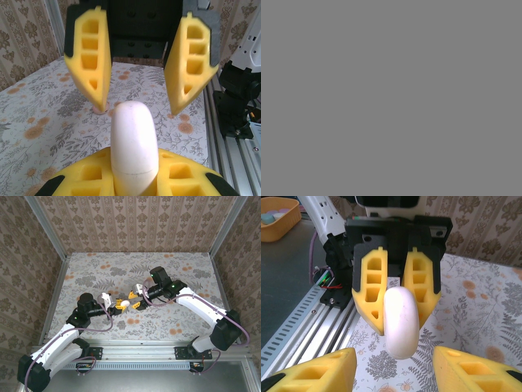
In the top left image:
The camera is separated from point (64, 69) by 28 inches.
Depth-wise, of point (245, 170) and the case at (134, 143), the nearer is the case at (134, 143).
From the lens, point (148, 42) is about 6 inches away.
